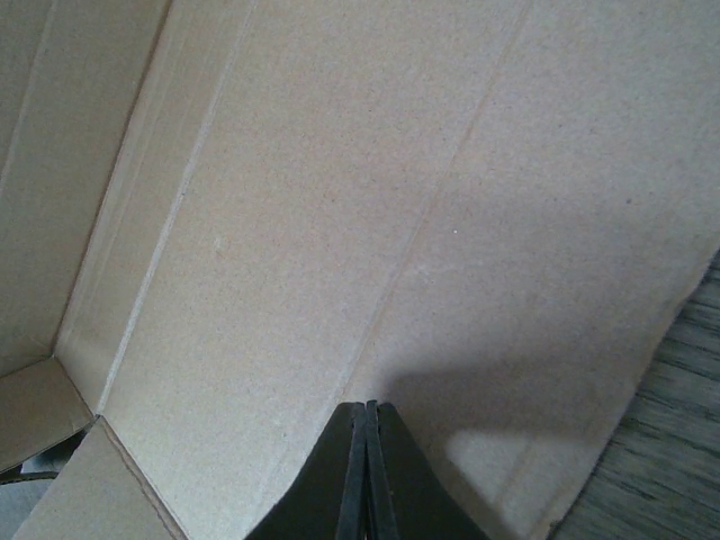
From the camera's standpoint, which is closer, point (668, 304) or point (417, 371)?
point (668, 304)

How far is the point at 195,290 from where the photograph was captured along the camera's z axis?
0.141 meters

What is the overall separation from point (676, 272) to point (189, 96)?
6.10 inches

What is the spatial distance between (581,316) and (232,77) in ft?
0.416

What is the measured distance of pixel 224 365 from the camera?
13.0cm

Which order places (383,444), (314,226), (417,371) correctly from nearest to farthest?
(383,444)
(417,371)
(314,226)

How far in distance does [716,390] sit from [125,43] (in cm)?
20.2

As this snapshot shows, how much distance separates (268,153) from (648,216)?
9.7 centimetres

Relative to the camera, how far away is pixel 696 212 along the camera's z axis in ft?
0.233

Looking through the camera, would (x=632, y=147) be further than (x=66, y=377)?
No

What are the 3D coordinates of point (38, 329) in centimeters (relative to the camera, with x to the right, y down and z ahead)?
(-13.5, 2.5, 18.4)

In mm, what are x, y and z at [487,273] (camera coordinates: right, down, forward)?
(26, 1, 89)

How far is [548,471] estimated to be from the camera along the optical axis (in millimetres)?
79

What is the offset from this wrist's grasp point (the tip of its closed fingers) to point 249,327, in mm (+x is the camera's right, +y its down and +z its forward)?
(-33, -18, 30)

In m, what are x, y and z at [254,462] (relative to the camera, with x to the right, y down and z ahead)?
(-0.028, 0.053, 0.119)

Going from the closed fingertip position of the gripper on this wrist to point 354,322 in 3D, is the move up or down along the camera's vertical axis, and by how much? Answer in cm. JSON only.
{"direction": "up", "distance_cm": 2.2}

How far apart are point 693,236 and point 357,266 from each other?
0.215ft

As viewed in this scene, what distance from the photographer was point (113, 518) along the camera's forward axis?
147 mm

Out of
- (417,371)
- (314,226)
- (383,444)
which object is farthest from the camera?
(314,226)

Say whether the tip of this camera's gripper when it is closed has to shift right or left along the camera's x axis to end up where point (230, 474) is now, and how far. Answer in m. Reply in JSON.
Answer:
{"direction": "left", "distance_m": 0.038}

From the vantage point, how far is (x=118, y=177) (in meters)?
0.179

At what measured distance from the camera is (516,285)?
0.279 feet

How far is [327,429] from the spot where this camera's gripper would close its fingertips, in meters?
0.020

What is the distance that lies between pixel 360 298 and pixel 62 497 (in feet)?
0.483

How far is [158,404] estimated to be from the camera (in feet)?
0.478

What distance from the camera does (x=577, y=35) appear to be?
0.275 ft

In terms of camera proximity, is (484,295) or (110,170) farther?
(110,170)
